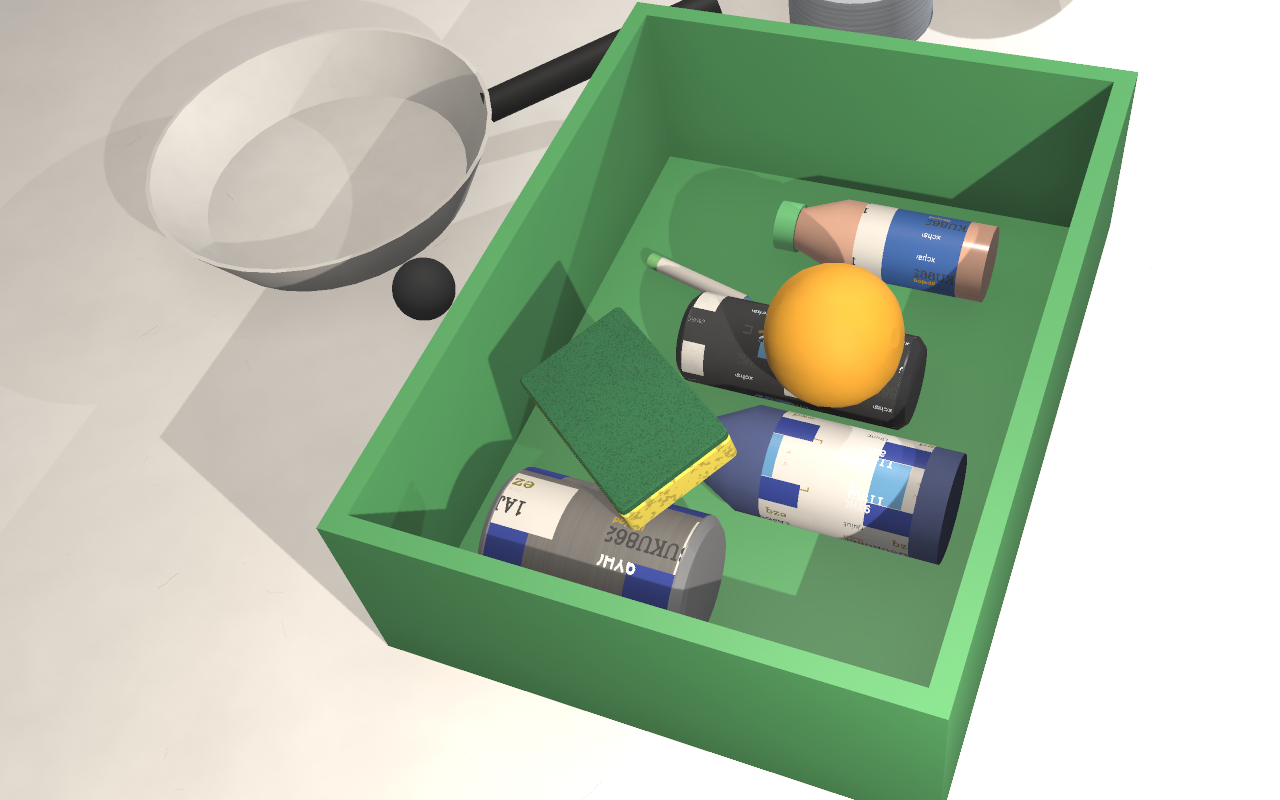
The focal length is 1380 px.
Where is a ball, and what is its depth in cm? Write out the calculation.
Position in the image: (423, 289)
Endpoints: (396, 302), (451, 275)
Span in pixels = √((451 - 396)² + (302 - 275)²) = 61 px
Actual span ≈ 3.8 cm
Depth = focal length × actual span / span in pixels = 1380 × 3.8 / 61 = 86.0 cm
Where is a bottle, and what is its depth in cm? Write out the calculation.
Position in the image: (894, 245)
Endpoints: (775, 221), (993, 265)
Span in pixels = √((993 - 775)² + (265 - 221)²) = 222 px
Actual span ≈ 13.3 cm
Depth = focal length × actual span / span in pixels = 1380 × 13.3 / 222 = 82.7 cm
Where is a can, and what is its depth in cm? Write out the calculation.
Position in the image: (605, 544)
Endpoints: (492, 503), (722, 572)
Span in pixels = √((722 - 492)² + (572 - 503)²) = 240 px
Actual span ≈ 12.2 cm
Depth = focal length × actual span / span in pixels = 1380 × 12.2 / 240 = 70.2 cm
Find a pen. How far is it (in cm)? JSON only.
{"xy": [690, 277], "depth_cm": 85.8}
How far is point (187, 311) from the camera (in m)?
0.919
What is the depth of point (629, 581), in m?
0.666
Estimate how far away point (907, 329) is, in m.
0.821
